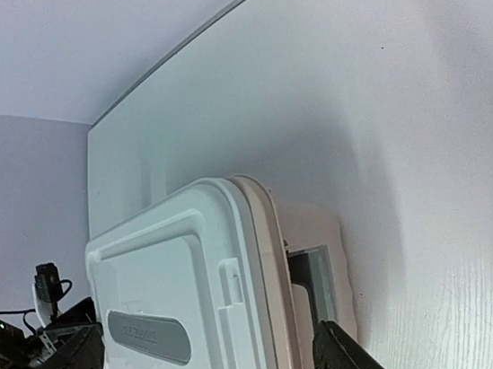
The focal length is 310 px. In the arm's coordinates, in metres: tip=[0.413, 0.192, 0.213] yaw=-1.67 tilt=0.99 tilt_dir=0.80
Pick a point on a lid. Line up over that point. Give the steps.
Lid: pixel (175, 278)
Going straight down, the gripper lands at: (397, 256)
Error right in the image ≈ -0.103 m
Error up in the image ≈ -0.001 m
Image right, in the arm's axes = (cos(yaw), sin(yaw)) = (cos(-1.67), sin(-1.67)) = (-0.099, -0.995)
Image up, in the arm's axes = (-sin(yaw), cos(yaw)) = (0.995, -0.099)
Move = error right · image right + error up · image up = -0.103 · (-0.099, -0.995) + (-0.001) · (0.995, -0.099) = (0.009, 0.103) m
New position = tip + move = (0.413, 0.192) + (0.009, 0.103) = (0.422, 0.295) m
Distance to move = √(0.009² + 0.103²) = 0.103 m
Lined up before moving (within 0.02 m)? 0.103 ≥ 0.02, so no
